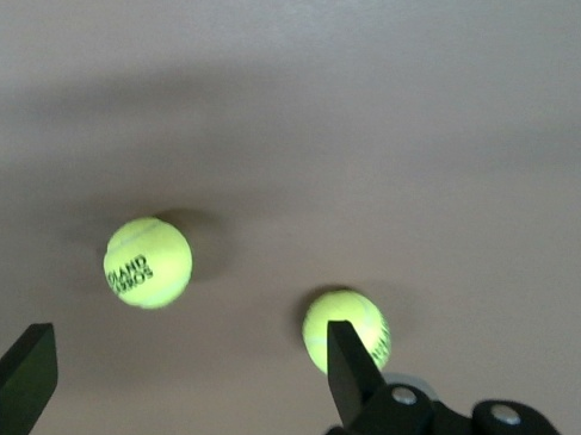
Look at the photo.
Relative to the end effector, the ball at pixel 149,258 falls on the left.
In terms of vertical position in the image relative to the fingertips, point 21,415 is further down.
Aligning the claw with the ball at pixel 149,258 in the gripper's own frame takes 0.04 m to the left and 0.03 m down.
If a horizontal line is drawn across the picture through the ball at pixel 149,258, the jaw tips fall below it.
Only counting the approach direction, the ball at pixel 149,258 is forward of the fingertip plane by 0.18 m.
